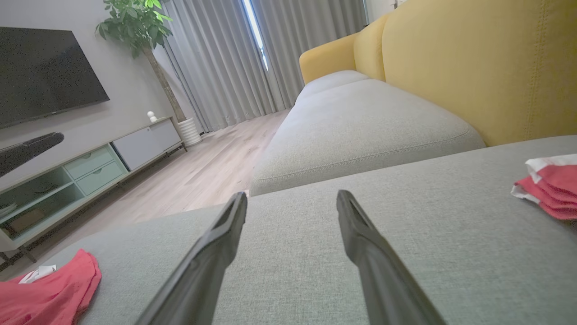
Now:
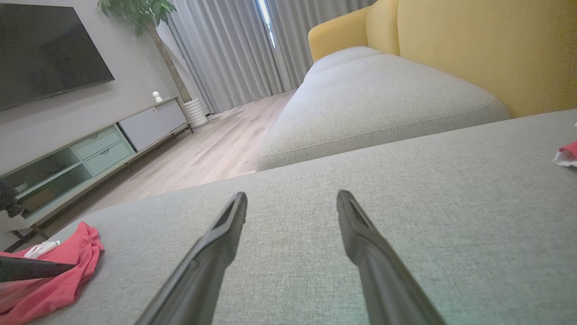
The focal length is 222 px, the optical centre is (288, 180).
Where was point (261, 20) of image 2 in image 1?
[255, 45]
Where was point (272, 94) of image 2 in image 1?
[265, 113]
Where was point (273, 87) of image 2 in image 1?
[267, 107]
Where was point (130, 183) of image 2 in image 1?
[122, 202]
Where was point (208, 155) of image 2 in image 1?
[202, 174]
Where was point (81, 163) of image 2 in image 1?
[73, 183]
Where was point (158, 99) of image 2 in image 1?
[153, 119]
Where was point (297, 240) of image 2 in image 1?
[287, 268]
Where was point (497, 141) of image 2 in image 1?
[465, 172]
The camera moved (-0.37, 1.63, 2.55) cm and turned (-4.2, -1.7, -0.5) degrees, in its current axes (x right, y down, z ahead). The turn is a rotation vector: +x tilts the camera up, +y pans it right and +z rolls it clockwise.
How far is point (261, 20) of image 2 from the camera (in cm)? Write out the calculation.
Match in image 1: (255, 45)
Lens distortion: small
Without the rotation = (255, 45) rotated by (4.2, 1.7, 0.5) degrees = (262, 22)
Parallax in y = 22 − 20 = 2 px, too small to triangulate
Depth ≈ 303.6 cm
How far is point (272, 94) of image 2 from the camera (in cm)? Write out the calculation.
Match in image 1: (265, 113)
Lens distortion: small
Without the rotation = (265, 113) rotated by (4.2, 1.7, 0.5) degrees = (272, 95)
Parallax in y = 95 − 94 = 1 px, too small to triangulate
Depth ≈ 352.8 cm
